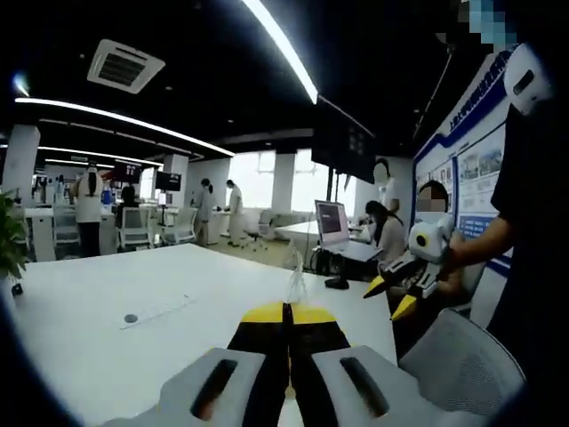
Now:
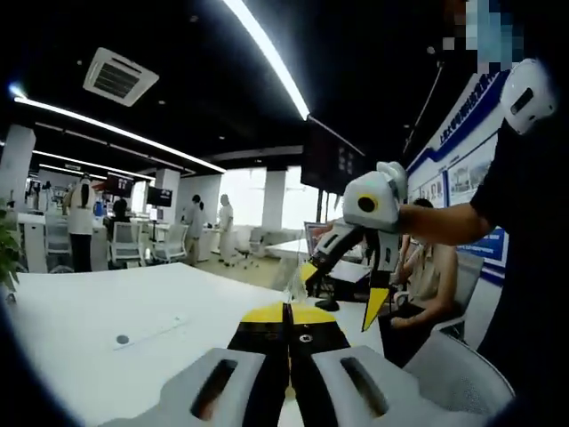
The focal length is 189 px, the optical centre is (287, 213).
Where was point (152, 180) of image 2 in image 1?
[160, 165]
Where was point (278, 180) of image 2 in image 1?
[288, 163]
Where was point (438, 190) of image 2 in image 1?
[448, 176]
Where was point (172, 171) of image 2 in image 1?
[180, 156]
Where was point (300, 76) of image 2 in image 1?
[309, 61]
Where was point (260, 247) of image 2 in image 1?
[270, 230]
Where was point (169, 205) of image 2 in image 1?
[178, 189]
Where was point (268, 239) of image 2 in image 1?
[277, 222]
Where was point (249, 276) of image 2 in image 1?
[258, 258]
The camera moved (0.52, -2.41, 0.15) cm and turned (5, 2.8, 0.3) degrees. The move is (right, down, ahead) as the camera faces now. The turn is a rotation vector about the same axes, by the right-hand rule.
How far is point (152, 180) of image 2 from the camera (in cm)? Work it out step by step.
Match in image 1: (160, 165)
Lens distortion: too large to triangulate
Depth by eye ~ 550.8 cm
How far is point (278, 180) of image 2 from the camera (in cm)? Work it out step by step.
Match in image 1: (288, 163)
Lens distortion: small
Corrected for the turn = (288, 163) rotated by (-5, -2.8, -0.3) degrees = (279, 180)
Shift in x = 279 - 278 = 1 px, too small to triangulate
Depth by eye ~ 537.9 cm
